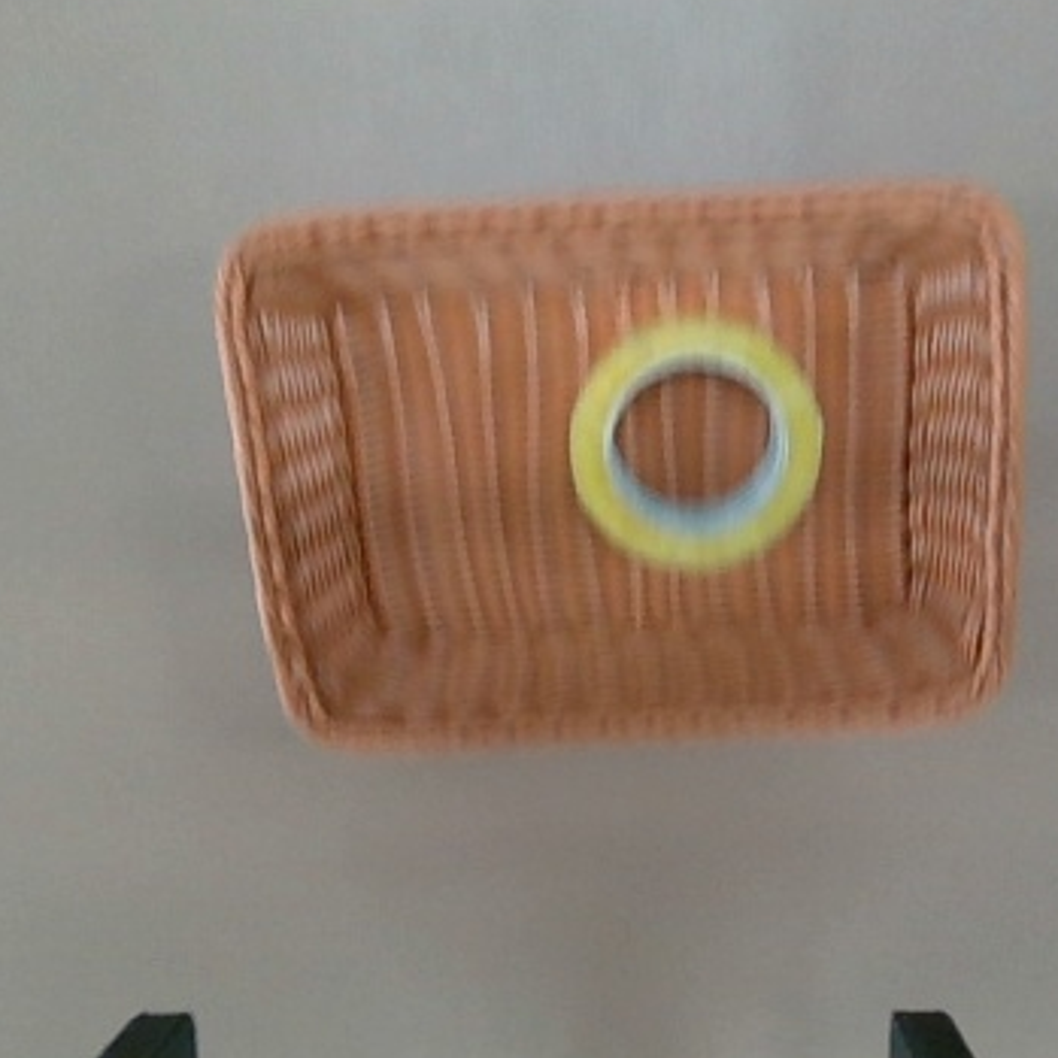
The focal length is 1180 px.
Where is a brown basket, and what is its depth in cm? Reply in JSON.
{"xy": [407, 353], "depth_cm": 55.8}
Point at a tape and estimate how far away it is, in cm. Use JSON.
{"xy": [656, 529], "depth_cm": 56.5}
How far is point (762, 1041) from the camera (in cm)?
68.0
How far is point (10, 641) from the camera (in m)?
0.603
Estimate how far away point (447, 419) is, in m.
0.568
